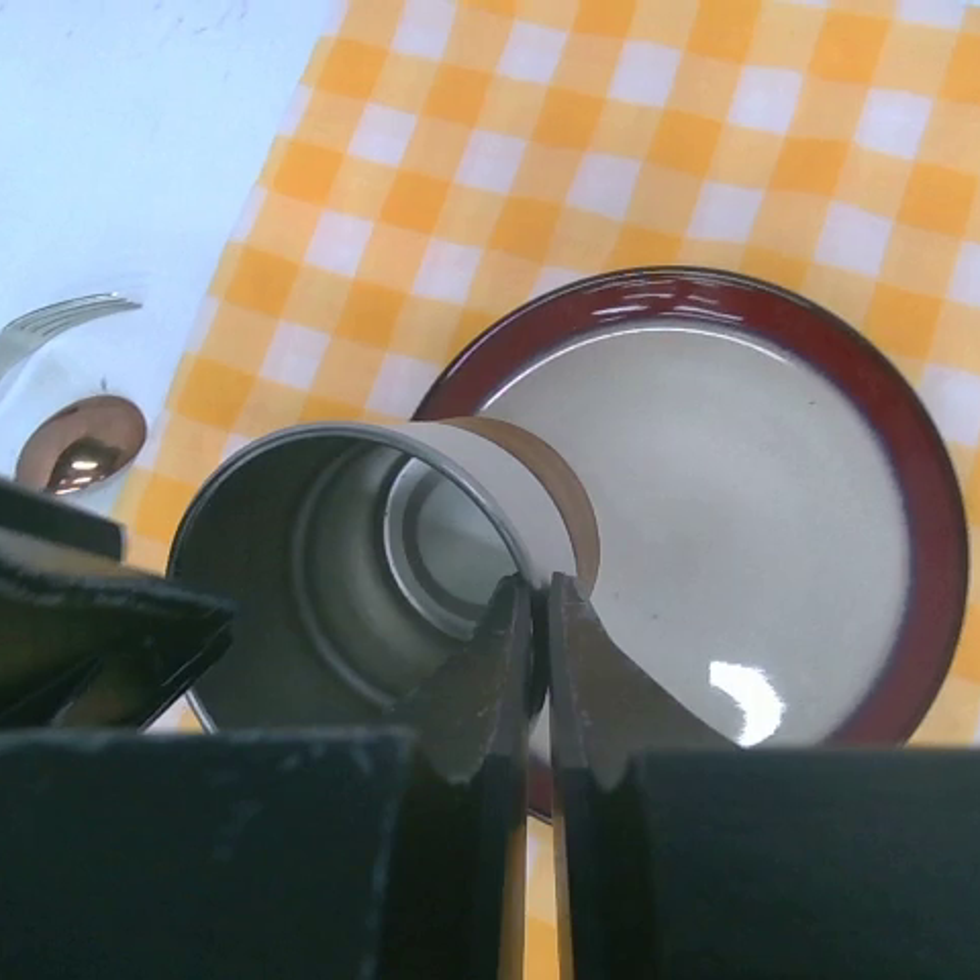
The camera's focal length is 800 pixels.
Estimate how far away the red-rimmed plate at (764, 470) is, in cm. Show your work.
True size ≈ 19.0 cm
Edge pixels: (565, 288), (930, 704)
Apparent size = √((930 − 565)² + (704 − 288)²) = 553 px
Depth = focal length × true size / apparent size = 800 × 19.0 / 553 = 27.5 cm
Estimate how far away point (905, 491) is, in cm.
27.5
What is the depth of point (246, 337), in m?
0.337
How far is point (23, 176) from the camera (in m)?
0.377
